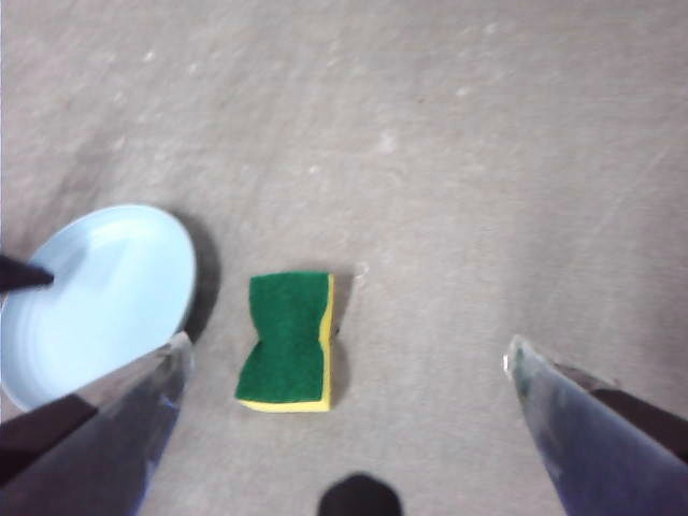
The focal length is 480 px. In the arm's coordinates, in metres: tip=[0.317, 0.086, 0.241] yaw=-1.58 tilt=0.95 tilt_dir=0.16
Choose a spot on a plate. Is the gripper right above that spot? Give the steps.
Plate: at (120, 262)
Spot straight below the gripper: (428, 474)
Error right in the picture ≈ -0.279 m
Error up in the picture ≈ 0.193 m
Picture right, in the arm's axes = (cos(yaw), sin(yaw)) = (cos(-1.58), sin(-1.58)) = (-0.009, -1.000)
Picture up, in the arm's axes = (-sin(yaw), cos(yaw)) = (1.000, -0.009)
Move = error right × picture right + error up × picture up = -0.279 × (-0.009, -1.000) + 0.193 × (1.000, -0.009) = (0.196, 0.277) m
Target = tip + move = (0.317, 0.086) + (0.196, 0.277) = (0.513, 0.363) m
Distance to move = √(0.196² + 0.277²) = 0.339 m
Lined up (within 0.02 m)? 0.339 ≥ 0.02, so no
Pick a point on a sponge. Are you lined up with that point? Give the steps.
Sponge: at (285, 373)
Spot straight below the gripper: (428, 474)
Error right in the picture ≈ -0.093 m
Error up in the picture ≈ 0.063 m
Picture right, in the arm's axes = (cos(yaw), sin(yaw)) = (cos(-1.58), sin(-1.58)) = (-0.009, -1.000)
Picture up, in the arm's axes = (-sin(yaw), cos(yaw)) = (1.000, -0.009)
Move = error right × picture right + error up × picture up = -0.093 × (-0.009, -1.000) + 0.063 × (1.000, -0.009) = (0.064, 0.092) m
Target = tip + move = (0.317, 0.086) + (0.064, 0.092) = (0.381, 0.178) m
Distance to move = √(0.064² + 0.092²) = 0.112 m
Lined up (within 0.02 m)? 0.112 ≥ 0.02, so no
